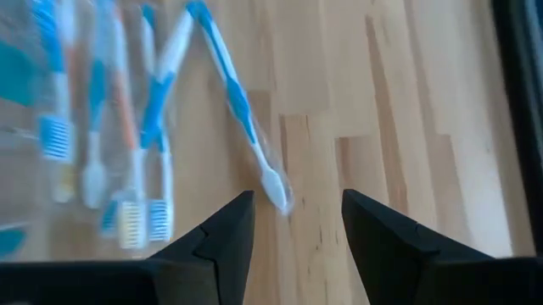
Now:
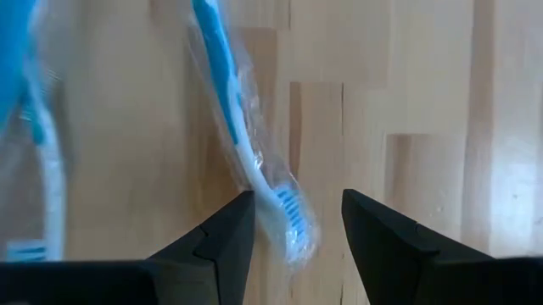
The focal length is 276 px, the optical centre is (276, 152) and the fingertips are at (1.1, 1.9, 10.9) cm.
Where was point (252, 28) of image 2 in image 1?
[256, 90]
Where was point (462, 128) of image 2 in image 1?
[376, 127]
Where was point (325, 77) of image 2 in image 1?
[298, 110]
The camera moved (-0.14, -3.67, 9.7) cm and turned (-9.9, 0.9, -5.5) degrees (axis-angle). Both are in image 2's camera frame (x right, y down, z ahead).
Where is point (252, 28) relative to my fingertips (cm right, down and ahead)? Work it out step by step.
Same point in image 1: (256, 90)
Lens distortion: small
Corrected for the turn = (256, 90) rotated by (9.9, -0.9, 5.5) degrees = (259, 35)
Shift in x = 259 - 252 = 7 px, too small to triangulate
Depth: about 10.0 cm
Right of the camera = (x - centre x) * depth / focal length = (252 - 276) * 10.0 / 276 = -0.9 cm
Down from the camera = (y - centre y) * depth / focal length = (28 - 152) * 10.0 / 276 = -4.5 cm
Offset = (right, down, depth) - fingertips = (-0.9, -4.5, 10.0) - (1.1, 1.9, 10.9) = (-2.0, -6.4, -0.9) cm
Is that point where the fingertips would close? no
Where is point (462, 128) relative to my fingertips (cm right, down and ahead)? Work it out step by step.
Same point in image 1: (376, 127)
Lens distortion: small
Corrected for the turn = (376, 127) rotated by (9.9, -0.9, 5.5) degrees = (378, 88)
Shift in x = 378 - 462 = -84 px
Pixels from centre = 378 - 276 = 102 px
Depth = (focal length * move right - pixels from centre * move ahead) / shift = (276 * (-0.14) - 102 * 9.7) / (-84) = (-38.64 - 989.4) / (-84) = -1028.04 / (-84) = 12.2 cm
Right of the camera = (x - centre x) * depth / focal length = (462 - 276) * 12.2 / 276 = 8.2 cm
Down from the camera = (y - centre y) * depth / focal length = (128 - 152) * 12.2 / 276 = -1.1 cm
Offset = (right, down, depth) - fingertips = (8.2, -1.1, 12.2) - (1.1, 1.9, 10.9) = (7.1, -3.0, 1.3) cm
Is that point where the fingertips would close? no
